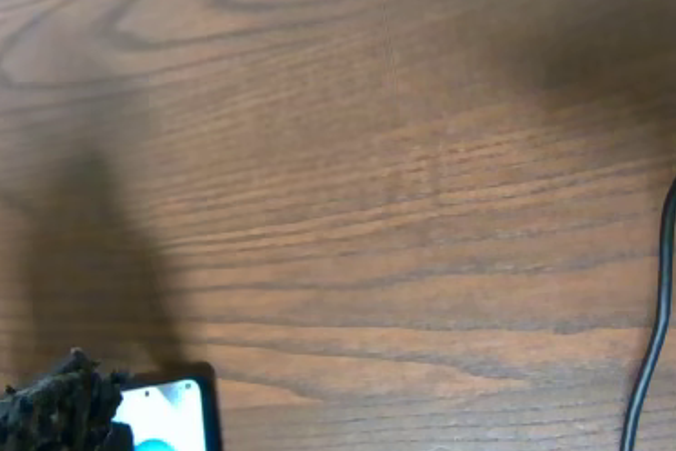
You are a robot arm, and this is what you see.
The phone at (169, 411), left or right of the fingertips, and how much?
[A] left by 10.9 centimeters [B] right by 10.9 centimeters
[A] left by 10.9 centimeters
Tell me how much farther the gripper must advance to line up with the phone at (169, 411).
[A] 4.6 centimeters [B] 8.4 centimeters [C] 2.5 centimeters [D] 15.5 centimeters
[D] 15.5 centimeters
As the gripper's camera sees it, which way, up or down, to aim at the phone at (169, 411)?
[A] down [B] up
[A] down
